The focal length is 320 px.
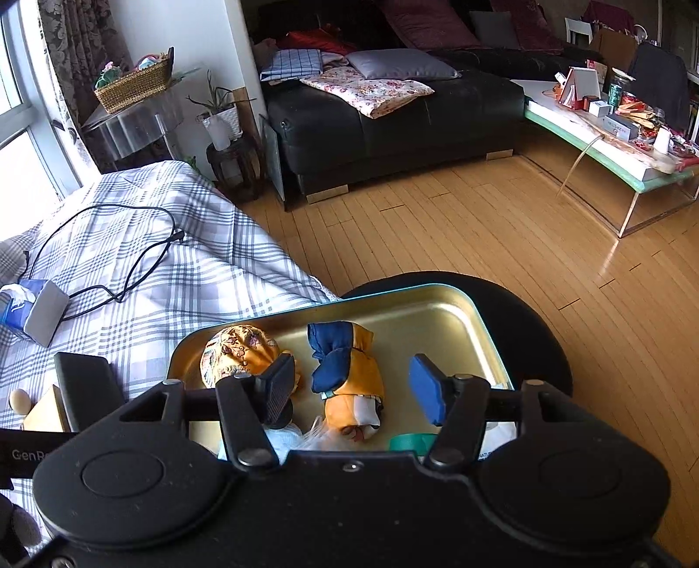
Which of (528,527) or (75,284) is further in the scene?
(75,284)

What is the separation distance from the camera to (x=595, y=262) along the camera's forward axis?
2.705ft

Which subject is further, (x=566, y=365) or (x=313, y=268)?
(x=313, y=268)

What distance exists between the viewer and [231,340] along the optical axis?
0.274 metres

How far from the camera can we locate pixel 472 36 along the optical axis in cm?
175.6

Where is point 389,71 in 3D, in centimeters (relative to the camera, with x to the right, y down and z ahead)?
(13.4, -77.8, 100.8)

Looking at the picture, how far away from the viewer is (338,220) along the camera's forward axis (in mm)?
1089

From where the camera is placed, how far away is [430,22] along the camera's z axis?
1.678 m

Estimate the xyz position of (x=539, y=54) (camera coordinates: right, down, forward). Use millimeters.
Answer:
(1416, -1741, 1697)

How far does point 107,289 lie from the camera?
0.392 m

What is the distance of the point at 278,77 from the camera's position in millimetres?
1085

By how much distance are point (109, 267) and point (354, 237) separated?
0.723 m

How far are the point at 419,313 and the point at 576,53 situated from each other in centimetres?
318.3

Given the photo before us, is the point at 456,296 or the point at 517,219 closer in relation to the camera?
the point at 456,296

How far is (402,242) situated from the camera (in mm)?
978

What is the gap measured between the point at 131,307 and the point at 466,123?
120.3 centimetres

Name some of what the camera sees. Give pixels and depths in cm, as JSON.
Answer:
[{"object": "black sofa", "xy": [393, 118], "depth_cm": 98.5}]

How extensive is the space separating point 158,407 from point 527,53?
2616mm
